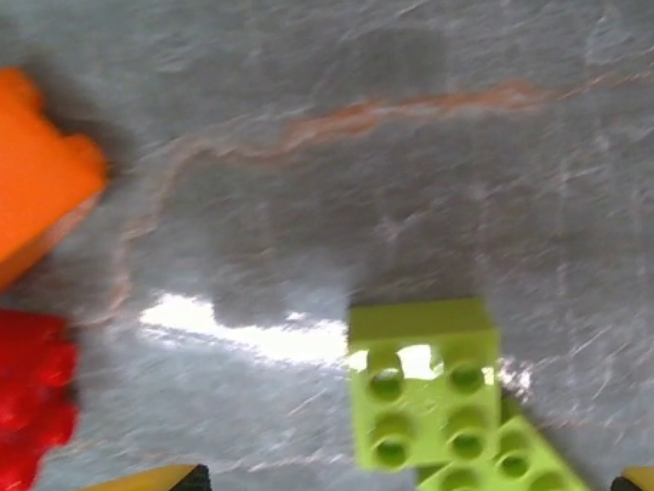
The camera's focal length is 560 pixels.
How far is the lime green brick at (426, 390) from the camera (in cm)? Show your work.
Real size ≈ 3.6 cm
Edges: (419, 302), (432, 463)
Size in the image = √((432 - 419)² + (463 - 302)²) = 162 px
Depth = focal length × real size / size in the image = 560 × 3.6 / 162 = 12.4 cm
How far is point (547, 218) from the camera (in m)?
0.13
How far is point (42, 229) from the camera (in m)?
0.10
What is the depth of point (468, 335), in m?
0.12
